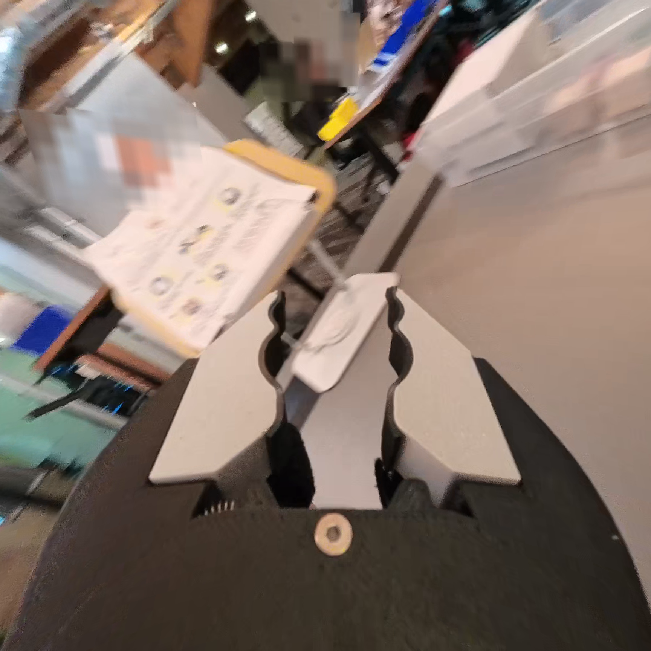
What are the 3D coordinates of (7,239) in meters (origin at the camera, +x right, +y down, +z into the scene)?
(-3.284, -0.902, 3.272)

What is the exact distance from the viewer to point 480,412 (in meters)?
0.07

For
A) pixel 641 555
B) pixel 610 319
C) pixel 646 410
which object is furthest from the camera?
pixel 610 319

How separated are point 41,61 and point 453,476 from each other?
4.61 meters

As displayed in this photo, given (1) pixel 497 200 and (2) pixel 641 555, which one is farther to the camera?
(1) pixel 497 200

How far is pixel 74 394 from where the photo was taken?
2.08 meters

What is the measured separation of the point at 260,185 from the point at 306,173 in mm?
76

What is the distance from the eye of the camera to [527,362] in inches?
10.11

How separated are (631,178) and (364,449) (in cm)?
37.9

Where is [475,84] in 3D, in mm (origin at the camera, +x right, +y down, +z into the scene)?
(199, -319, 391)

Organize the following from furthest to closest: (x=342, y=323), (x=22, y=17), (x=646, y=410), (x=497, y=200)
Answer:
(x=22, y=17), (x=342, y=323), (x=497, y=200), (x=646, y=410)

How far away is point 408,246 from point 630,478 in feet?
1.35

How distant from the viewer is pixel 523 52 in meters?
0.39

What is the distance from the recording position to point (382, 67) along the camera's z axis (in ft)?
7.66

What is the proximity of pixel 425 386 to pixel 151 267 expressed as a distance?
1.659 ft

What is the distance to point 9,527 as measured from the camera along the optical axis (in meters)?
2.34

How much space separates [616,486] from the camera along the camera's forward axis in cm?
17.7

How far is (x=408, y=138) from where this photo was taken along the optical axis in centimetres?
255.8

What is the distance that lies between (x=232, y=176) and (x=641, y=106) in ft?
1.68

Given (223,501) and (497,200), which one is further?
(497,200)

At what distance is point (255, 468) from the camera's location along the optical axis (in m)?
0.07

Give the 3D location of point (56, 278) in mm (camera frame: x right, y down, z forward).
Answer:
(-2729, -484, 3204)
